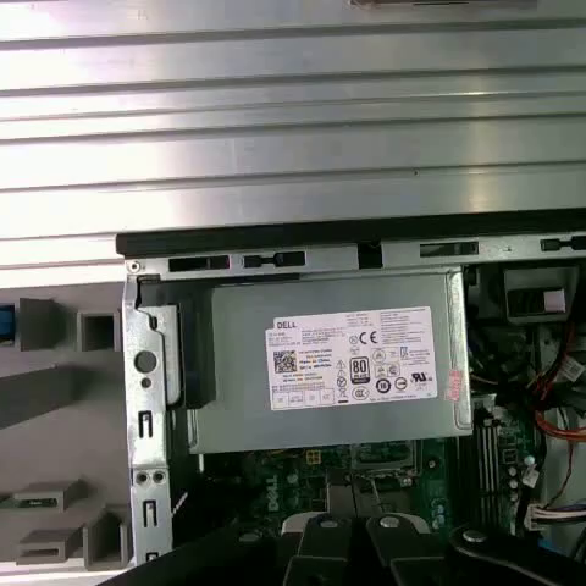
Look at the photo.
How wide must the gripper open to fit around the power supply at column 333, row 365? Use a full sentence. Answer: The physical width of the power supply at column 333, row 365 comes out to 3.0 inches.
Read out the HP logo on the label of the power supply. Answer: The logo says DELL, not HP.
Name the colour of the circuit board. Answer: The circuit board is green.
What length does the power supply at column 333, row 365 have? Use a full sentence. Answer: Based on the photo, the length of the power supply at column 333, row 365 is estimated at 4.6 inches.
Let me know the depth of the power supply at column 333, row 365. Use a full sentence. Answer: Looking through the camera, the power supply at column 333, row 365 is about 8.8 inches away.
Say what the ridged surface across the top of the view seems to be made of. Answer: It seems to be made of metal, probably aluminium.
